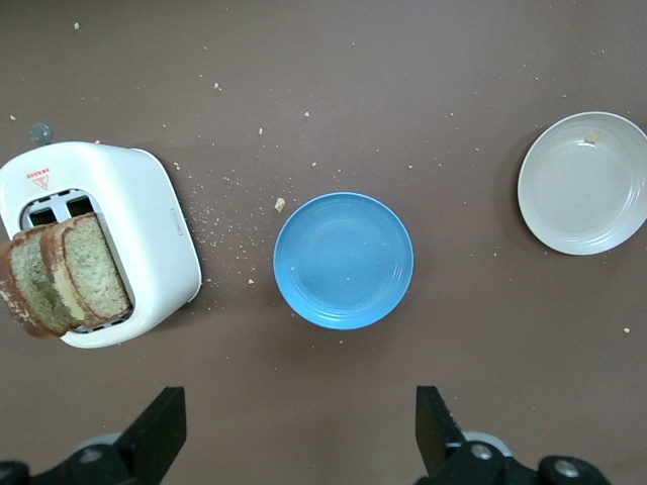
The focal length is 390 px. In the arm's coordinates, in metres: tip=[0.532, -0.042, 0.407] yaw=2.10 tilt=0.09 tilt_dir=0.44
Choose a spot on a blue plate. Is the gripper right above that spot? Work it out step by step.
Blue plate: pixel (342, 252)
Where the gripper would land: (321, 239)
Gap right in the picture ≈ 0.028 m
Gap up in the picture ≈ -0.019 m
Picture right, in the arm's axes = (cos(yaw), sin(yaw)) = (cos(2.10), sin(2.10)) = (-0.505, 0.863)
Picture up, in the arm's axes = (-sin(yaw), cos(yaw)) = (-0.863, -0.505)
Move = gap right × picture right + gap up × picture up = 0.028 × (-0.505, 0.863) + (-0.019) × (-0.863, -0.505) = (0.002, 0.034) m
Goal = tip + move = (0.532, -0.042) + (0.002, 0.034) = (0.534, -0.008) m
Length of the move = √(0.002² + 0.034²) = 0.034 m
Lined up (within 0.02 m)? 0.034 ≥ 0.02, so no
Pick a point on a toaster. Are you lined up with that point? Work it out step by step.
Toaster: pixel (57, 182)
Where the gripper would land: (321, 239)
Gap right in the picture ≈ -0.267 m
Gap up in the picture ≈ 0.091 m
Picture right, in the arm's axes = (cos(yaw), sin(yaw)) = (cos(2.10), sin(2.10)) = (-0.505, 0.863)
Picture up, in the arm's axes = (-sin(yaw), cos(yaw)) = (-0.863, -0.505)
Move = gap right × picture right + gap up × picture up = -0.267 × (-0.505, 0.863) + 0.091 × (-0.863, -0.505) = (0.056, -0.276) m
Goal = tip + move = (0.532, -0.042) + (0.056, -0.276) = (0.588, -0.318) m
Length of the move = √(0.056² + (-0.276)²) = 0.282 m
Lined up (within 0.02 m)? 0.282 ≥ 0.02, so no
